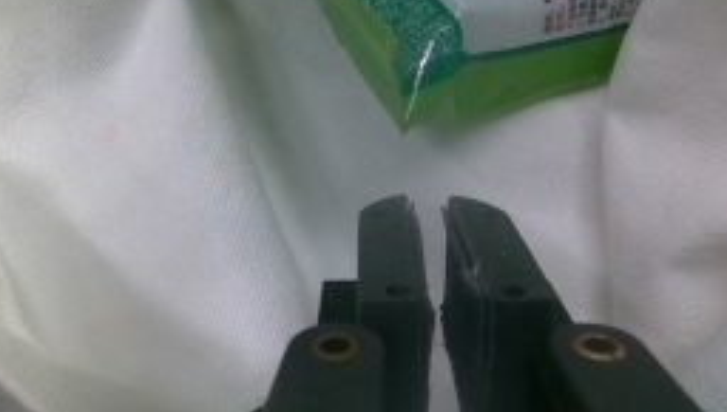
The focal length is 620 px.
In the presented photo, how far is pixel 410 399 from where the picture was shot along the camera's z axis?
0.248 feet

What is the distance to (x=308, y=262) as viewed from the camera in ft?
0.429

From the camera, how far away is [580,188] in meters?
0.138

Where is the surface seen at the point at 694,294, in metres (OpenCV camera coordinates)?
(0.060, 0.016, 0.110)

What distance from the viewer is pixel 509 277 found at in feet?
0.261

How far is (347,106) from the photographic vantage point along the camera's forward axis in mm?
157

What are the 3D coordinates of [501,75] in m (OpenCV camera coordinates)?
(0.030, -0.028, 0.133)

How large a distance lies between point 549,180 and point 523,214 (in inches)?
0.41

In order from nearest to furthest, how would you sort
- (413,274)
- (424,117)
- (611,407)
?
(611,407) → (413,274) → (424,117)

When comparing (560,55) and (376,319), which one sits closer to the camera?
(376,319)

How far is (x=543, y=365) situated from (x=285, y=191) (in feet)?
0.305

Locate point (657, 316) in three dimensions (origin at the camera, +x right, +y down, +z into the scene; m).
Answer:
(0.052, 0.020, 0.109)

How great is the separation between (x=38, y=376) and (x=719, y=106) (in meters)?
0.131

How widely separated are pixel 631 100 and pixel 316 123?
74 mm

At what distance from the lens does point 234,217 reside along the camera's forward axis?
0.360 ft

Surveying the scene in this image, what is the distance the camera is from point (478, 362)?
0.077 m

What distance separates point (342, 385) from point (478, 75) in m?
0.085

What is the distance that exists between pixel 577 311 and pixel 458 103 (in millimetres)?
49

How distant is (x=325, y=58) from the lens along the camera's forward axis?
0.537 ft

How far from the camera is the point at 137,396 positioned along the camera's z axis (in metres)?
0.103

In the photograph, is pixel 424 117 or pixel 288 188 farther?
pixel 288 188

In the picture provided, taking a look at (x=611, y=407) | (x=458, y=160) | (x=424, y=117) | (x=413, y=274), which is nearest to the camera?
(x=611, y=407)

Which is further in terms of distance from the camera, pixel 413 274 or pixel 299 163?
pixel 299 163
